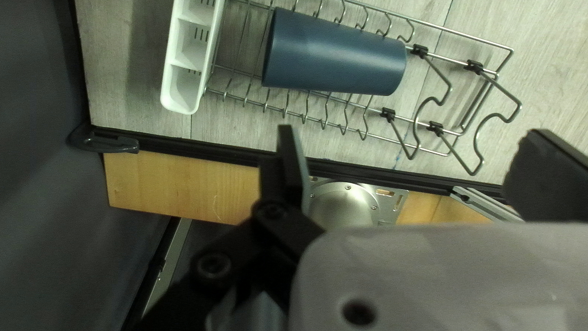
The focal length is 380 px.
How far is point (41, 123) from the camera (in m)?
0.482
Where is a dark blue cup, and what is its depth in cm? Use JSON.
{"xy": [329, 57], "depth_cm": 39.8}
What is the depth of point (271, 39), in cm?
38.9
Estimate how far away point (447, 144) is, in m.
0.520
